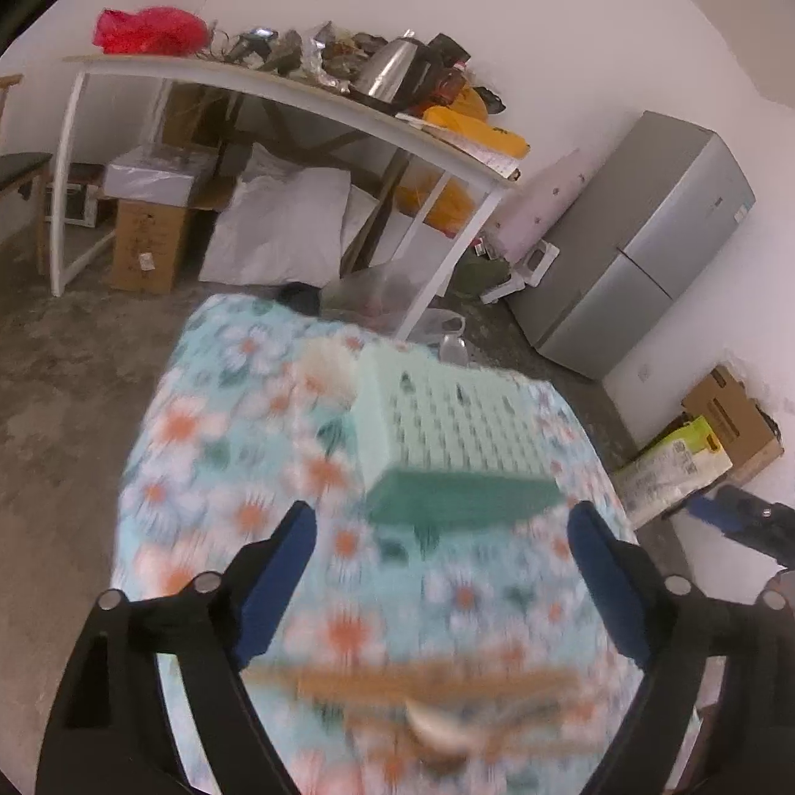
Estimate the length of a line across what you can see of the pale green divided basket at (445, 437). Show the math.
Real size ≈ 15.0 cm
Opposite edges: (453, 526), (460, 367)
Size in the image = √((460 - 453)² + (526 - 367)²) = 159 px
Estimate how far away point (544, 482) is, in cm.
32.4
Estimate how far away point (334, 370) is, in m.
0.37
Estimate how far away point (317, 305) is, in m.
1.19
